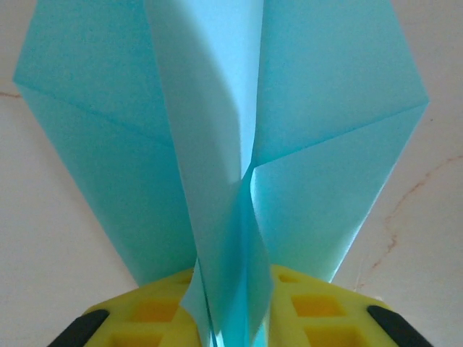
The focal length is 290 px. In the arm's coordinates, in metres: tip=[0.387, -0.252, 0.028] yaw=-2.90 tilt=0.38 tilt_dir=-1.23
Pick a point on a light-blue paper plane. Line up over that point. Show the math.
Light-blue paper plane: at (230, 134)
Going straight down, the gripper lands at: (236, 278)
Gap right in the image: about -0.001 m
Gap up in the image: about 0.047 m
Image right, in the arm's axes = (cos(yaw), sin(yaw)) = (cos(-2.90), sin(-2.90)) = (-0.971, -0.239)
Image up, in the arm's axes = (-sin(yaw), cos(yaw)) = (0.239, -0.971)
Move = gap right * image right + gap up * image up = -0.001 * (-0.971, -0.239) + 0.047 * (0.239, -0.971) = (0.012, -0.045) m
Goal = tip + move = (0.387, -0.252) + (0.012, -0.045) = (0.399, -0.297) m
Length of the move = sqrt(0.012^2 + (-0.045)^2) = 0.047 m
Lined up before moving (within 0.02 m)? 0.047 >= 0.02, so no
